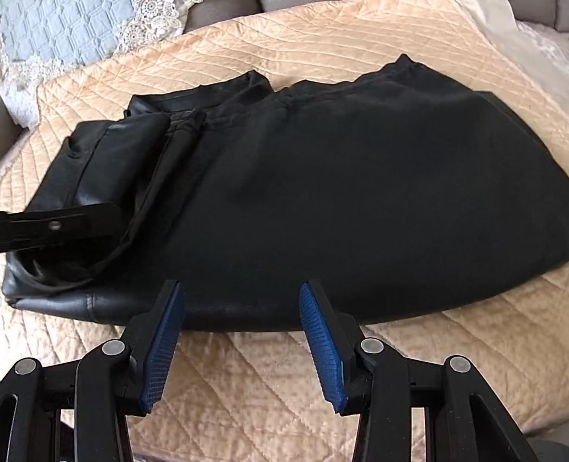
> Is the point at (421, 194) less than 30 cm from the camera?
yes
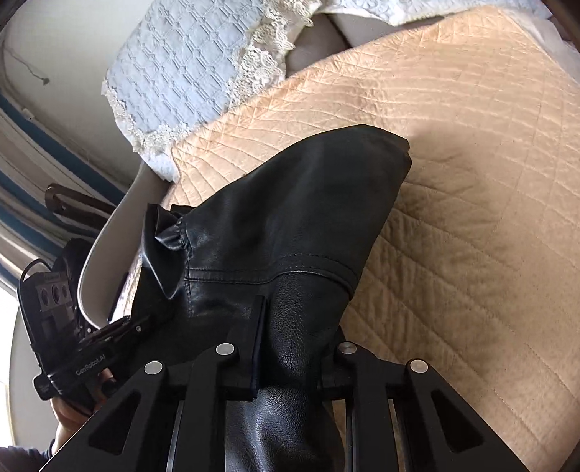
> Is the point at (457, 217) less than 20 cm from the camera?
yes
